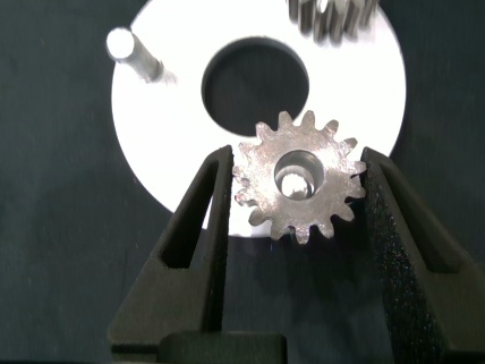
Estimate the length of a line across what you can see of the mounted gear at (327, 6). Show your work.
True size ≈ 3.8 cm
Endpoints: (288, 6), (377, 6)
Apparent size = 377 - 288 = 89 px
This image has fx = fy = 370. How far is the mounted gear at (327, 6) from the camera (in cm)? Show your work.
Distance from the camera = focal length × true size / apparent size = 370 × 3.8 / 89 = 15.8 cm
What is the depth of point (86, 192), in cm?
17.7
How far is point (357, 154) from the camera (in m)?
0.165
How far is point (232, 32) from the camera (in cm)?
17.9
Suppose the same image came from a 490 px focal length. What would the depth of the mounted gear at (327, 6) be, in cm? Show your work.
Distance from the camera = focal length × true size / apparent size = 490 × 3.8 / 89 = 20.9 cm
